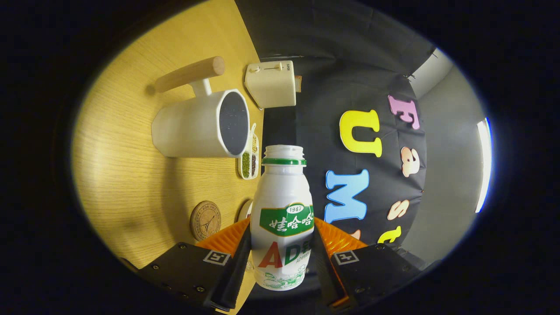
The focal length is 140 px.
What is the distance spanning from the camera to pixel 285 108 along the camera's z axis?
73.4cm

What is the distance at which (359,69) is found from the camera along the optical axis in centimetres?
71.9

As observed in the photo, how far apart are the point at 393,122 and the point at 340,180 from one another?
1.974 ft

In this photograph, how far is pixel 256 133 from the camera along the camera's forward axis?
497mm

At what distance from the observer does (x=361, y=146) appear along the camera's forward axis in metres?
0.714

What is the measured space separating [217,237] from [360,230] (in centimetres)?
91.0

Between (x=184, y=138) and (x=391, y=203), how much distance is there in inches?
40.78

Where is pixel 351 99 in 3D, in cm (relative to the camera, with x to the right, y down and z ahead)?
(41.4, -44.8, 72.0)

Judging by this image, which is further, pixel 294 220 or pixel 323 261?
pixel 294 220

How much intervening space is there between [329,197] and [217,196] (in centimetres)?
62.3

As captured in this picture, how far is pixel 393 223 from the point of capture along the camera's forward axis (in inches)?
27.32

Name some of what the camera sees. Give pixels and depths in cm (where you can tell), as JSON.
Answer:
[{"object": "wooden table", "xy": [127, 175]}, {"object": "small divided dish", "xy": [249, 159], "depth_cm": 36.5}, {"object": "wooden handle", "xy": [190, 73], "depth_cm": 6.5}, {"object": "white plastic drink bottle", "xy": [283, 205], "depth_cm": 9.7}, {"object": "cream-coloured toaster", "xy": [271, 84], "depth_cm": 37.6}, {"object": "round cork coaster", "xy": [204, 220], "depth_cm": 17.7}]

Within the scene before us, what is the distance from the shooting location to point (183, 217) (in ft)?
0.461

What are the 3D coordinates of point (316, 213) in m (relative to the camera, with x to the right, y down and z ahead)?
(0.184, 0.310, 0.717)

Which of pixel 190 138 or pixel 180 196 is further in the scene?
pixel 180 196

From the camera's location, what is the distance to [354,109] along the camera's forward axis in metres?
0.719

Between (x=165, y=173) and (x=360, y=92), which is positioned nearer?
(x=165, y=173)

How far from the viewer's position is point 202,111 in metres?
0.088
